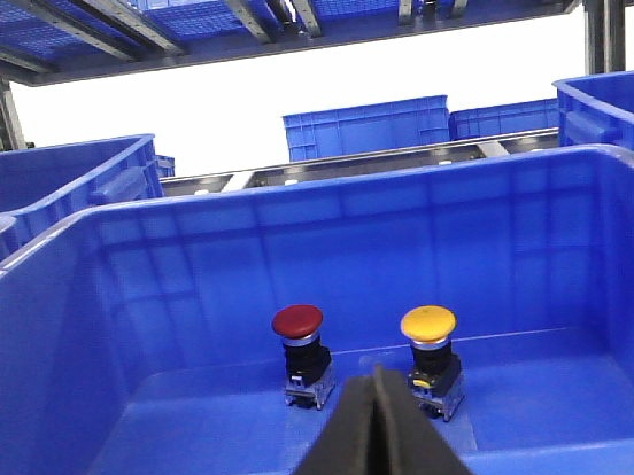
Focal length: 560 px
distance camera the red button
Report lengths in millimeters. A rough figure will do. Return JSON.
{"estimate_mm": 425}
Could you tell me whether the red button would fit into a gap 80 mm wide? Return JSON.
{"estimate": true}
